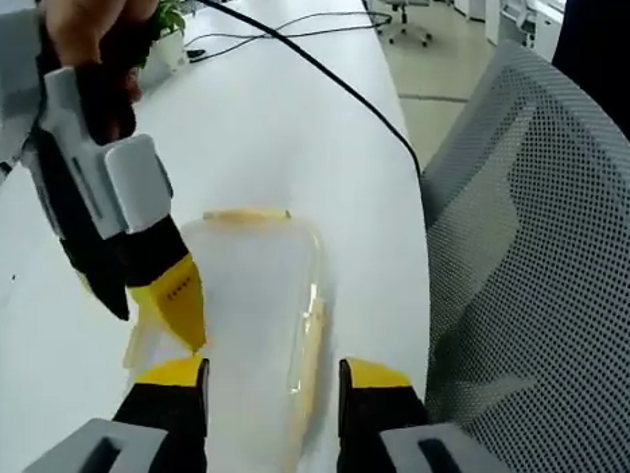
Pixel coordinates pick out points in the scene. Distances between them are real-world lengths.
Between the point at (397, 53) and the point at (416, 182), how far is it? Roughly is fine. Approx. 267 cm.
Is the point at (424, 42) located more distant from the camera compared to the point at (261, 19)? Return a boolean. True
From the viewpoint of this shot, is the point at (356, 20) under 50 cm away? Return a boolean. False
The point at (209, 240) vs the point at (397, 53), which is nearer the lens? The point at (209, 240).
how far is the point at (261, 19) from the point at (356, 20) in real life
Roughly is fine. Approx. 36 cm.
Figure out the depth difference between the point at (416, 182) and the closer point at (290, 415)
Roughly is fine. Approx. 11 cm.
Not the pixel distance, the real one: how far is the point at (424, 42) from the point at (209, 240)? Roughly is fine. Approx. 316 cm.
